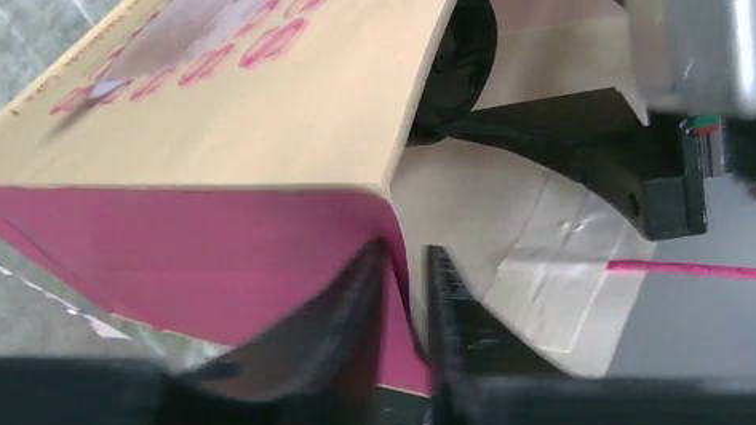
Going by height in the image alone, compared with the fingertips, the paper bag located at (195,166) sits higher.
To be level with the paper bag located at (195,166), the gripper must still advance 1.9 centimeters.
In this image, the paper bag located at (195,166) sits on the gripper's left.
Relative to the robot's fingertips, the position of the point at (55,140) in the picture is higher.
